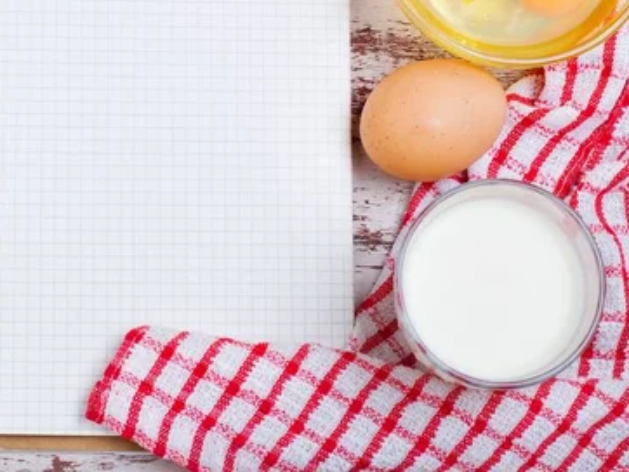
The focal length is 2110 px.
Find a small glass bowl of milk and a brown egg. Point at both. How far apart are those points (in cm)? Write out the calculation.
Small glass bowl of milk: at (497, 285), depth ~ 77.7 cm
Brown egg: at (431, 118), depth ~ 77.1 cm
Offset across the image ~ 6.6 cm
Depth offset = 77.7 - 77.1 = 0.6 cm
Distance = sqrt(offset across the image**2 + depth offset**2) = sqrt(6.6**2 + 0.6**2) = 6.6 cm
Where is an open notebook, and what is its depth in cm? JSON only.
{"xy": [141, 139], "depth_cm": 81.9}
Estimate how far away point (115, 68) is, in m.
0.822
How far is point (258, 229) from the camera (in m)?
0.816
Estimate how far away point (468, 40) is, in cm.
80.0
